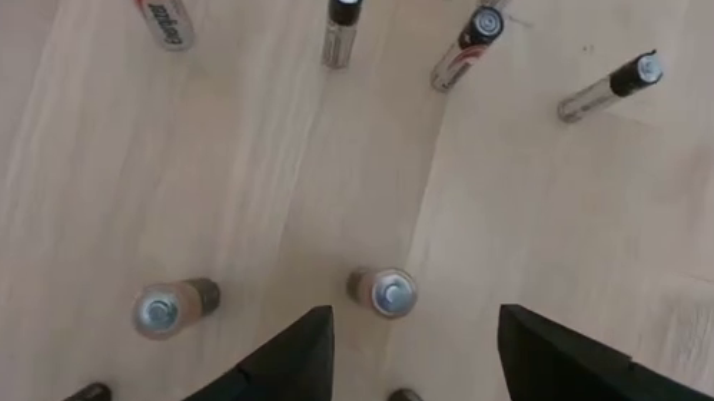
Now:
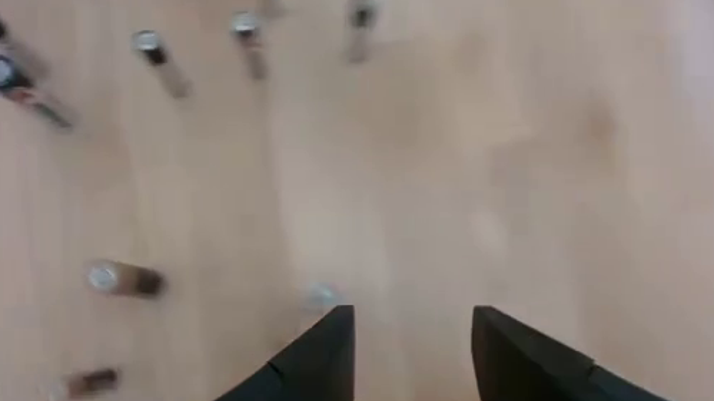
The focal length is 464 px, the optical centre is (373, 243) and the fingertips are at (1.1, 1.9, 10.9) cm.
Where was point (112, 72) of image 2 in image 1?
[266, 4]
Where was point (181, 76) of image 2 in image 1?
[351, 46]
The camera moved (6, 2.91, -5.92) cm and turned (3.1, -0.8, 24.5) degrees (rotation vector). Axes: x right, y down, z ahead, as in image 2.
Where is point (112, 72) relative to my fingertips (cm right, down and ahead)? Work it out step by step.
In image 1: (266, 4)
Lens distortion: small
Corrected for the turn = (266, 4) rotated by (-3.1, 0.8, -24.5) degrees = (193, 97)
Parallax in x = 193 - 112 = 81 px
Pixels from centre = 193 - 373 = -180 px
Depth = (focal length * move right - pixels from centre * move ahead) / parallax = (464 * 6 - (-180) * (-5.92)) / 81 = (2784 - 1065.6) / 81 = 1718.4 / 81 = 21.2 cm
Right of the camera ~ -12.1 cm
Down from the camera ~ -7.9 cm
Offset = (right, down, depth) - fingertips = (-12.1, -7.9, 21.2) - (1.1, 1.9, 10.9) = (-13.2, -9.8, 10.3) cm
Is that point where the fingertips would close? no
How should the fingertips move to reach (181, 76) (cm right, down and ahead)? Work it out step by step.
In image 1: (351, 46)
Lens distortion: small
Corrected for the turn = (351, 46) rotated by (-3.1, 0.8, -24.5) degrees = (285, 99)
Parallax in x = 285 - 181 = 104 px
Pixels from centre = 285 - 373 = -88 px
Depth = (focal length * move right - pixels from centre * move ahead) / parallax = (464 * 6 - (-88) * (-5.92)) / 104 = (2784 - 520.96) / 104 = 2263.04 / 104 = 21.8 cm
Right of the camera ~ -9.1 cm
Down from the camera ~ -7.9 cm
Offset = (right, down, depth) - fingertips = (-9.1, -7.9, 21.8) - (1.1, 1.9, 10.9) = (-10.2, -9.8, 10.9) cm
Is that point where the fingertips would close? no
